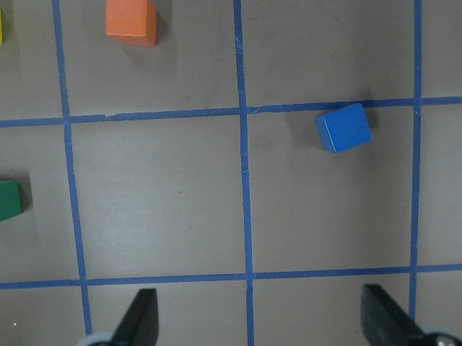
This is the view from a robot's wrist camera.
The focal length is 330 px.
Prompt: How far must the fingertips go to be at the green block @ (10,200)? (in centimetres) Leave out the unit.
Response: 43.9

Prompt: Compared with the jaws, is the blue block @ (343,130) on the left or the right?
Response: right

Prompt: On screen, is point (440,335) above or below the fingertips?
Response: below

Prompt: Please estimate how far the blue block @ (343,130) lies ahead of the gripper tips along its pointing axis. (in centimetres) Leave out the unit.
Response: 26.0

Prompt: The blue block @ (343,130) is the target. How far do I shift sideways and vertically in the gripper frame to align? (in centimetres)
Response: 12.4 right, 8.8 up

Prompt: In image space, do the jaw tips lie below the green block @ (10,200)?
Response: yes

